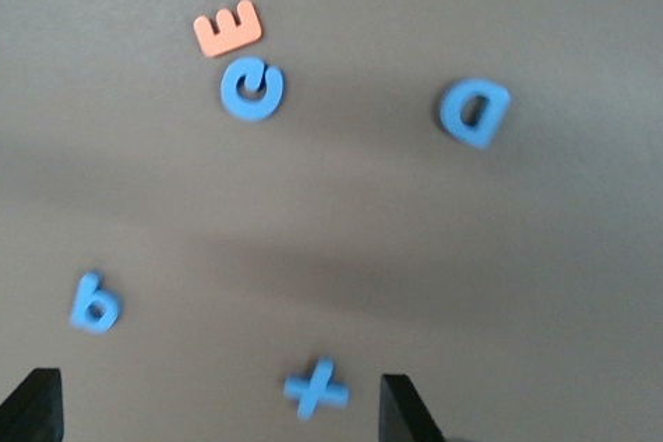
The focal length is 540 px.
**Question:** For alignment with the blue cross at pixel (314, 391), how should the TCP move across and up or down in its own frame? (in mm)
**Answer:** 45 millimeters to the right, 69 millimeters down

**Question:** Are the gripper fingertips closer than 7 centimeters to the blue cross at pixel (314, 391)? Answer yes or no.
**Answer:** No

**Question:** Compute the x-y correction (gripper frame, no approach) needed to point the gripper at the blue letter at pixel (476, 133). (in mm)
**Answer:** 125 millimeters to the right, 83 millimeters up

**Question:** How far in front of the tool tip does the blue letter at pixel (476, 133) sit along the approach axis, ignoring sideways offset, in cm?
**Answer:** 12.5 centimeters

